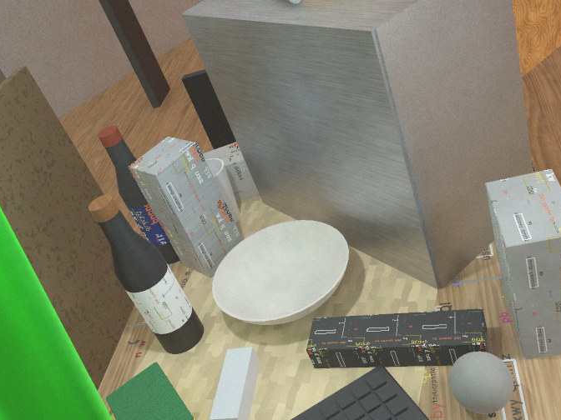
<question>Depth of the box seen at column 187, row 203 from the viewer?
1. 51.2 cm
2. 82.7 cm</question>
<answer>2</answer>
<question>Give me the depth of the spot at pixel column 227, row 337.
1. 77.7 cm
2. 53.5 cm</question>
<answer>1</answer>
<question>At what distance from the camera does the bottle seen at column 148, row 280 appear?
1. 71.2 cm
2. 12.7 cm
3. 22.6 cm
4. 40.1 cm</question>
<answer>1</answer>
<question>Looking at this photo, is the spot at pixel column 217, row 150 or the ball seen at column 481, row 382 farther from where the picture was taken?
1. the ball seen at column 481, row 382
2. the spot at pixel column 217, row 150</question>
<answer>2</answer>
<question>How much further from the camera does the spot at pixel column 538, row 127 appear to be than the spot at pixel column 448, row 203?
1. 212.8 cm
2. 146.8 cm
3. 308.5 cm</question>
<answer>2</answer>
<question>is the spot at pixel column 433, row 32 closer than 30 cm to the camera
1. No
2. Yes</question>
<answer>1</answer>
